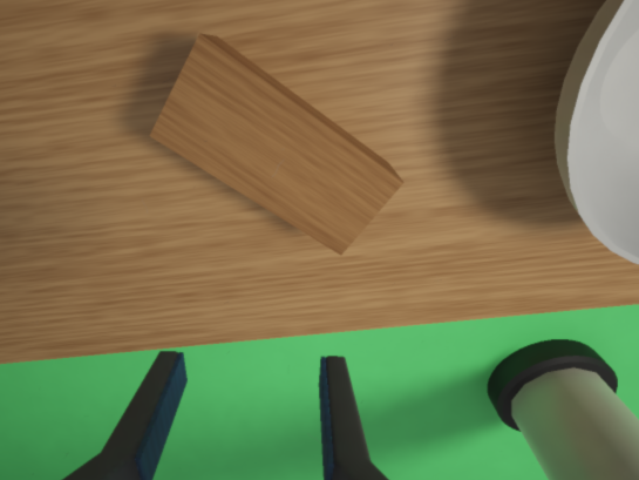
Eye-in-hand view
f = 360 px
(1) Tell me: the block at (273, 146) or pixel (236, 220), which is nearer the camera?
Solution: The block at (273, 146).
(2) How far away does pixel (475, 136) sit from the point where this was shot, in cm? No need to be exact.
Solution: Approx. 22cm.
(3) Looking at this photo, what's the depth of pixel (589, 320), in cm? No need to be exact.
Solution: Approx. 29cm.
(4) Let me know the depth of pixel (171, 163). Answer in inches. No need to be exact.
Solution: Approx. 8in.
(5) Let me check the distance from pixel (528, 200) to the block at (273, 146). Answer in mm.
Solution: Approx. 166mm.
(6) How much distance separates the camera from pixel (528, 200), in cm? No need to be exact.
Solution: Approx. 24cm.
